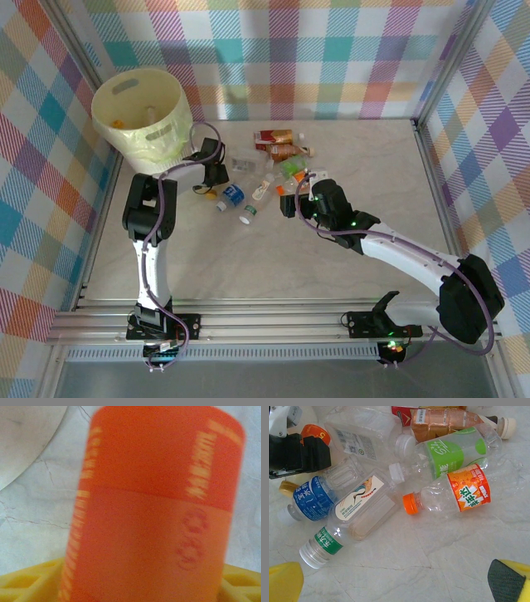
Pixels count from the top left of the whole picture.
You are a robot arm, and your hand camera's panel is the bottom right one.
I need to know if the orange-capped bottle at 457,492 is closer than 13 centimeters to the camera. No
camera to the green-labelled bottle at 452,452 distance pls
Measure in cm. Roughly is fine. About 26 centimeters from the camera.
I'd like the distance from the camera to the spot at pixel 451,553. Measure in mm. It's about 252 millimeters away.
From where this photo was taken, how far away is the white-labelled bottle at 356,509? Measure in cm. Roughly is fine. It's 25 centimeters away.
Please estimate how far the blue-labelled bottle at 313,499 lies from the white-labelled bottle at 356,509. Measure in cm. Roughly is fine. Around 8 centimeters, point to point.
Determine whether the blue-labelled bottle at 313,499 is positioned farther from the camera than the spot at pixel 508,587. Yes
